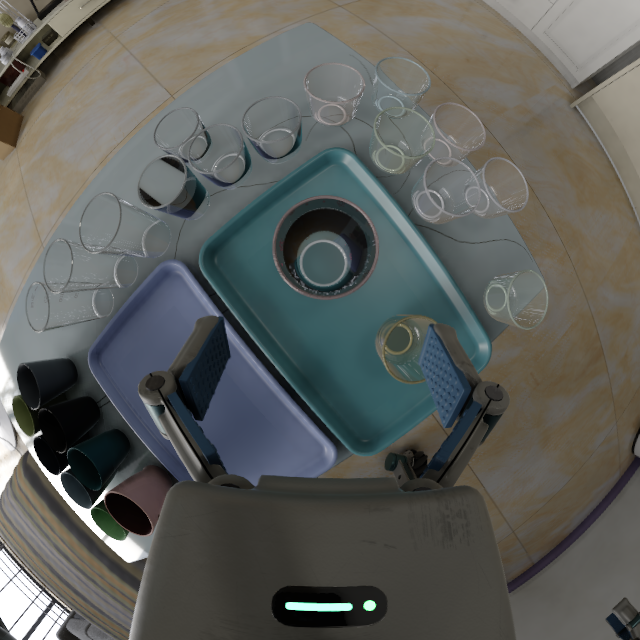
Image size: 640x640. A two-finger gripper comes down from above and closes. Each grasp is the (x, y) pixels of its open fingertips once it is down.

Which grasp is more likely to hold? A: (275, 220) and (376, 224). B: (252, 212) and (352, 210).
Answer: A

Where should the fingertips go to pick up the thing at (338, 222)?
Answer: [[272, 272], [378, 273]]

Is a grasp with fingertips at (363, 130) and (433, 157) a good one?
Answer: Yes

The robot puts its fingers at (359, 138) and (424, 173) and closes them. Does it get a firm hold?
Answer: No

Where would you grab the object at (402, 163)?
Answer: [[368, 122], [433, 158]]

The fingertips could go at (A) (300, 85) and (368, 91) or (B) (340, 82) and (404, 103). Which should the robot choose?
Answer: A

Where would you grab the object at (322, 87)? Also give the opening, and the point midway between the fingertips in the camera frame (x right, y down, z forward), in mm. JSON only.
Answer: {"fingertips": [[296, 95], [370, 100]], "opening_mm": 90, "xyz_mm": [17, -272, 275]}

